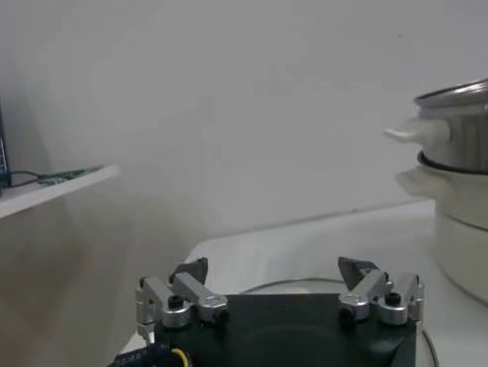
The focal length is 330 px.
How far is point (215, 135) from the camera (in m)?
0.692
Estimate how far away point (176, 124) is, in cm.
69.7
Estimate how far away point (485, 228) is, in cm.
31.0
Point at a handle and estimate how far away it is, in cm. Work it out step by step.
Pixel: (423, 132)
Edges: (383, 133), (449, 133)
Span in the image = 449 - 383 = 66 px
True span: about 6.9 cm
Distance = focal length * true span / span in the image = 330 * 6.9 / 66 = 34.5 cm
